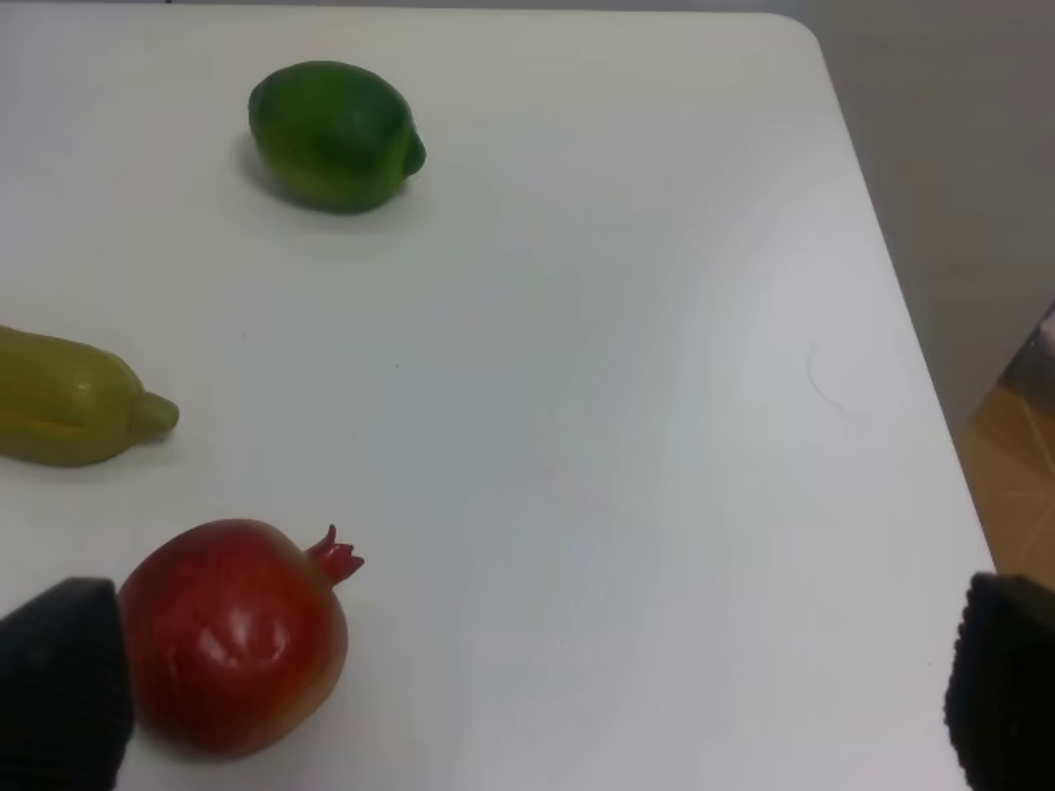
If a robot asked for the rightmost of the lime located at (x=335, y=137) and the corn cob located at (x=68, y=396) picked the lime located at (x=335, y=137), did it make a mistake?
no
Approaching the pomegranate located at (x=231, y=635) to sweep it apart from the corn cob located at (x=68, y=396): come at it from the right or left, in camera terms?
left
Is the claim 'the pomegranate located at (x=231, y=635) is not on the right side of the photo' correct?
yes
If the photo were rotated a quarter turn counterclockwise, would the lime located at (x=335, y=137) end up nearer the bottom or top?
bottom
